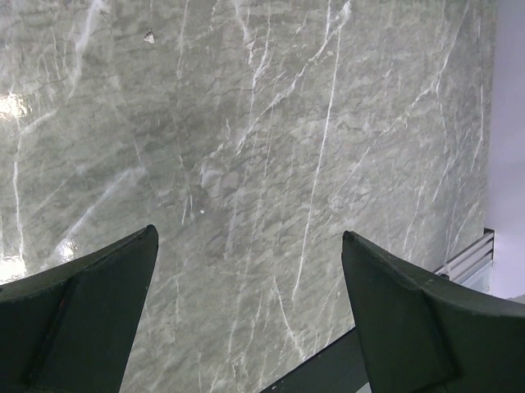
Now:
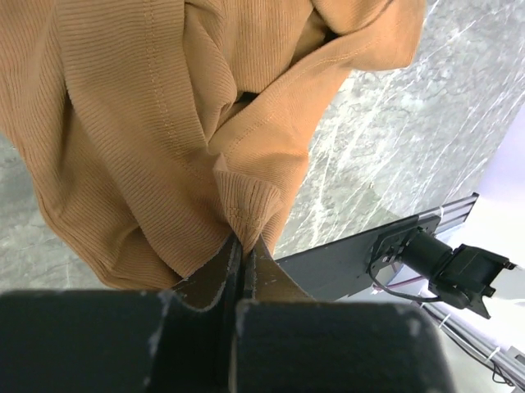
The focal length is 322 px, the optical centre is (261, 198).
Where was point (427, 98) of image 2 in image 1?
[357, 214]
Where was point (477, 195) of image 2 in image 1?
[492, 231]
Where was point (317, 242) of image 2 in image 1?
[306, 356]
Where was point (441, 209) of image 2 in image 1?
[447, 265]
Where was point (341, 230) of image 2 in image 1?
[328, 336]
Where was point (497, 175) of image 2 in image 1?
[501, 209]
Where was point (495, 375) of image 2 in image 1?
out of view
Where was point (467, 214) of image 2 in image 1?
[491, 250]
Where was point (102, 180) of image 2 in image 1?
out of view
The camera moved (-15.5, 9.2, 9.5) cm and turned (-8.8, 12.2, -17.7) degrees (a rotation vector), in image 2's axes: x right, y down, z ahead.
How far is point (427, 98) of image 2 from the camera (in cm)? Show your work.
In image 1: (357, 214)
Lens distortion: small
Without the rotation = (357, 214) rotated by (8.8, -12.2, 17.7) degrees = (285, 182)
Parallax in x = 285 - 427 = -142 px
Pixels from centre = 285 - 261 = 24 px
Depth = (focal length * move right - pixels from centre * move ahead) / parallax = (322 * (-15.5) - 24 * 9.5) / (-142) = (-4991 - 228) / (-142) = -5219 / (-142) = 36.8 cm
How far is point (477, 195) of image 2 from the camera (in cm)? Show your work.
In image 1: (492, 231)
Lens distortion: small
Without the rotation = (492, 231) rotated by (8.8, -12.2, 17.7) degrees = (388, 231)
Parallax in x = 388 - 477 = -89 px
Pixels from centre = 388 - 261 = 127 px
Depth = (focal length * move right - pixels from centre * move ahead) / parallax = (322 * (-15.5) - 127 * 9.5) / (-89) = (-4991 - 1206.5) / (-89) = -6197.5 / (-89) = 69.6 cm
